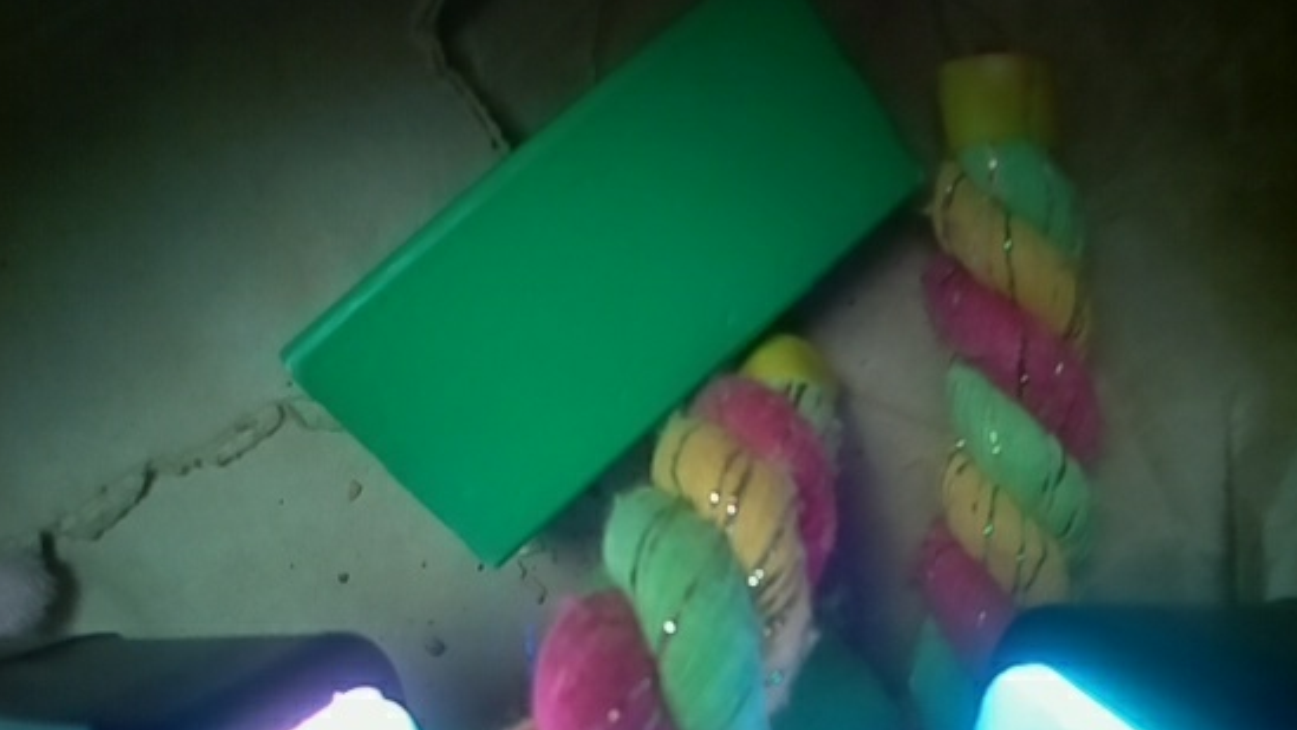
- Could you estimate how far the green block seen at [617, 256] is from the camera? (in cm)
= 7.6
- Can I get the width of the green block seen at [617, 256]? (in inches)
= 1.1
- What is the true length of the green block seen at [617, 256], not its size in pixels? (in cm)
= 6.1
